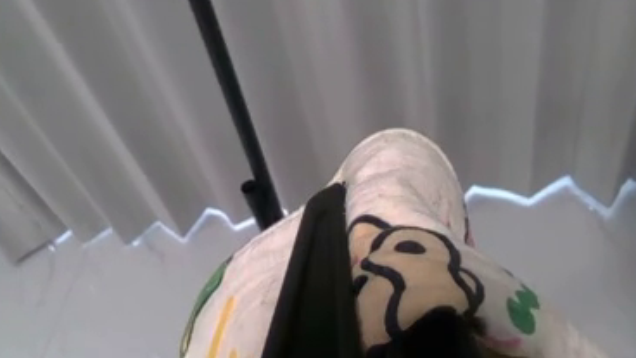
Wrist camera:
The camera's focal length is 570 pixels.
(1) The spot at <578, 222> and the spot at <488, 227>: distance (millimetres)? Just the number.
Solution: 223
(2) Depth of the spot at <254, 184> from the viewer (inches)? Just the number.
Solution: 28.7
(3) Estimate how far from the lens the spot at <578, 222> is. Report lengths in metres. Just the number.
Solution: 1.460
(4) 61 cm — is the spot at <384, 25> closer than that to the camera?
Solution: no
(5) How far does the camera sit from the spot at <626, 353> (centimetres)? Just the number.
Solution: 121.0
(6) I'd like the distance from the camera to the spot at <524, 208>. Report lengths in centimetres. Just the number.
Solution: 152.0
